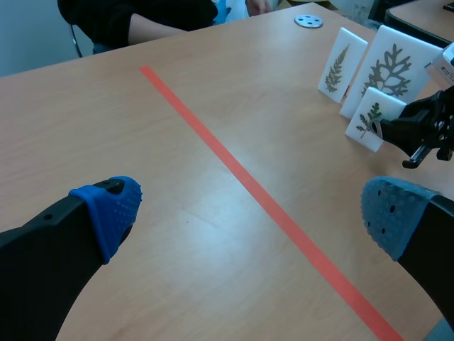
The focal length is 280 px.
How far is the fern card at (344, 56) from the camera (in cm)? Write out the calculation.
Actual size ≈ 11.1 cm
Endpoints: (328, 96), (354, 34)
Apparent size = √((354 - 328)² + (96 - 34)²) = 67 px
Distance from the camera = focal length × actual size / apparent size = 280 × 11.1 / 67 = 46.4 cm
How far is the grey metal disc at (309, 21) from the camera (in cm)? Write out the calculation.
Actual size ≈ 7.9 cm
Endpoints: (294, 21), (323, 21)
Apparent size = 323 - 294 = 29 px
Distance from the camera = focal length × actual size / apparent size = 280 × 7.9 / 29 = 76.3 cm
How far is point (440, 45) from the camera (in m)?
0.702
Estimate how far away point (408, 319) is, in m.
0.283
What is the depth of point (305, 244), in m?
0.329
